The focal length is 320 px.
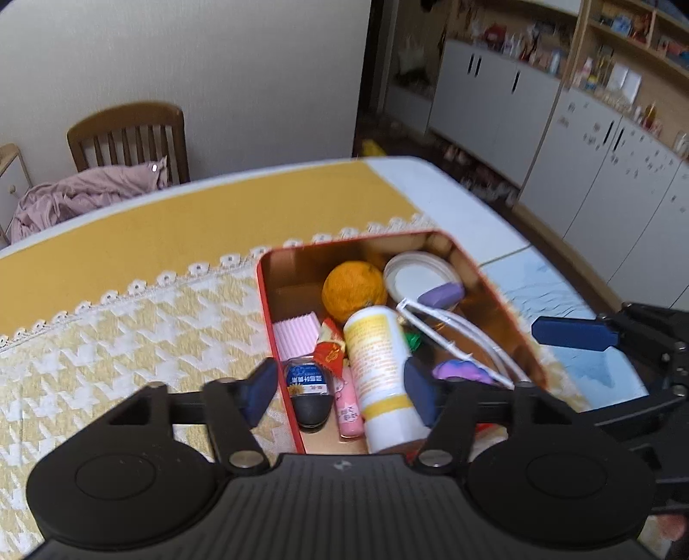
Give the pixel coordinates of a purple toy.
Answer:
[461, 371]

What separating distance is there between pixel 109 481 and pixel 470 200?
0.545m

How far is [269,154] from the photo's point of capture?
1.147 m

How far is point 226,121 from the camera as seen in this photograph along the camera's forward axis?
0.970 m

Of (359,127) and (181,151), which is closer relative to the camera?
(181,151)

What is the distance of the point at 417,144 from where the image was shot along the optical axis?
97.92 inches

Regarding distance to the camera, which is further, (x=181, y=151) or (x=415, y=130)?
(x=415, y=130)

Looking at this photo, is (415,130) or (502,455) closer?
(502,455)

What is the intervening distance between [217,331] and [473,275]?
237 millimetres

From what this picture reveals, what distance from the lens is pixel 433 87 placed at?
7.480 feet

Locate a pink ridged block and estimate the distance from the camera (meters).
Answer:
(296,335), 0.268 meters

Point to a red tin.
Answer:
(264, 297)

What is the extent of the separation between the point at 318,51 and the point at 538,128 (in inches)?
56.23

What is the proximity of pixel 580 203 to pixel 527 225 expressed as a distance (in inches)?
16.79

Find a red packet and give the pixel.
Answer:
[330, 351]

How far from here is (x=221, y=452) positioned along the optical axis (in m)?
0.061

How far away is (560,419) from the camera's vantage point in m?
0.070

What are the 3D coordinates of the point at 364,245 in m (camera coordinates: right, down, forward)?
(0.021, -0.038, 0.289)

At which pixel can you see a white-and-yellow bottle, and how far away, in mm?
(381, 366), 212 mm

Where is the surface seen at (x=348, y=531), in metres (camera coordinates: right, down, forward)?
(0.001, 0.038, 0.040)

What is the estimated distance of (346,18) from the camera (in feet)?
2.814

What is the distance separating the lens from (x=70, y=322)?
0.815 feet
